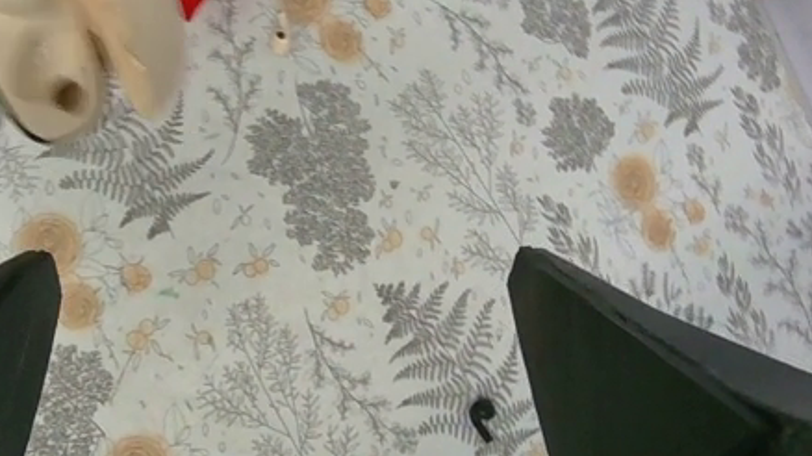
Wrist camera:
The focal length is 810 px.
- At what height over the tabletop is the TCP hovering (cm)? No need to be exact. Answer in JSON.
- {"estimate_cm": 37}
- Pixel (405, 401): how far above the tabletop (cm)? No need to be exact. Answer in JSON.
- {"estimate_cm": 0}
